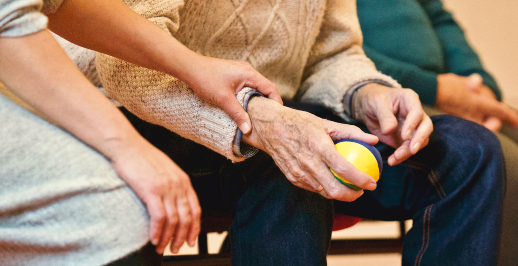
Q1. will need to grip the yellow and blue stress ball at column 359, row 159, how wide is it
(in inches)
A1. Approximately 2.5 inches.

